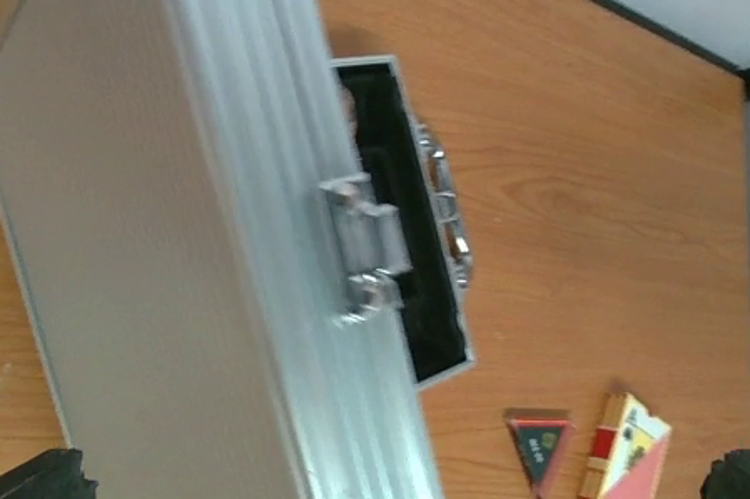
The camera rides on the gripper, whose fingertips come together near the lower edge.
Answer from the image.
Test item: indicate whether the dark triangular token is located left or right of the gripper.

Right.

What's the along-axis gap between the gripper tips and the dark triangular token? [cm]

31 centimeters.

